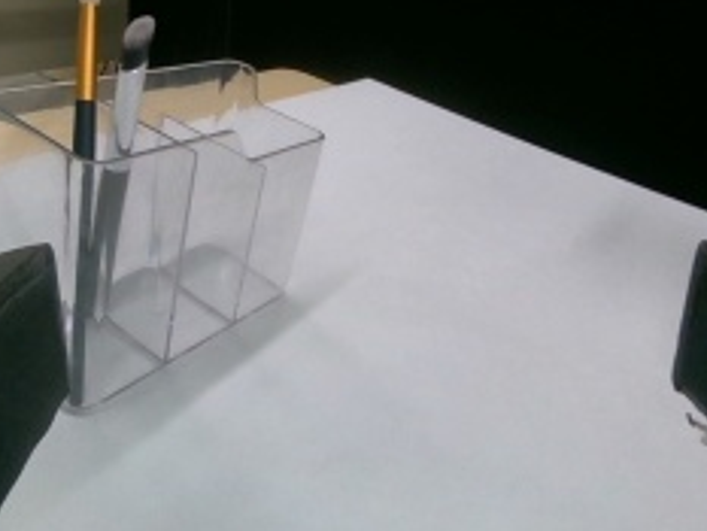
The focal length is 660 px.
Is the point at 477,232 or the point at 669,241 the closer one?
the point at 477,232

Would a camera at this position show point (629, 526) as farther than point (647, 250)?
No

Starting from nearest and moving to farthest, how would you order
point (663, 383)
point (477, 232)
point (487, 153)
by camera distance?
point (663, 383) → point (477, 232) → point (487, 153)

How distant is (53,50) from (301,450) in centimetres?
168.9

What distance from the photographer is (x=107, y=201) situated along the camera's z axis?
192 mm

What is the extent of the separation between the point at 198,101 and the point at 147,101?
0.030 m

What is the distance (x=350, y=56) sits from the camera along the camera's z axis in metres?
1.322

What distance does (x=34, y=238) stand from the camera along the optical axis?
0.207 meters

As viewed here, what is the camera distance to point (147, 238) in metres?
0.214

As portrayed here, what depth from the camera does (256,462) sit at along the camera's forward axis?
0.236 metres

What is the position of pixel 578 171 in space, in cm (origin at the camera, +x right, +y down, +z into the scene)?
(19.6, -8.3, 59.1)

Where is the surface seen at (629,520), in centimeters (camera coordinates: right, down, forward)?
(10.4, 9.6, 26.2)

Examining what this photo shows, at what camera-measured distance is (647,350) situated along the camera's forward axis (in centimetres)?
37.0

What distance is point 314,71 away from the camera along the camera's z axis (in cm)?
138.5

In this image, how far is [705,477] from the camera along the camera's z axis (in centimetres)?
29.4

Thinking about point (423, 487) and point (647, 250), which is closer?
point (423, 487)

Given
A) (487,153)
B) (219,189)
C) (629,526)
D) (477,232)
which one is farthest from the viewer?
(487,153)

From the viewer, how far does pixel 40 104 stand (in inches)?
8.56

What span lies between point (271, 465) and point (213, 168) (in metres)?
0.107

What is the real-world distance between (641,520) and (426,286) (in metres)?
0.152

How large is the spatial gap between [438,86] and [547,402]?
39.55 inches

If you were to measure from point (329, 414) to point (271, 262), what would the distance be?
2.88 inches

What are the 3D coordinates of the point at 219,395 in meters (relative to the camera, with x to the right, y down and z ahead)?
(-0.053, 0.051, 0.259)
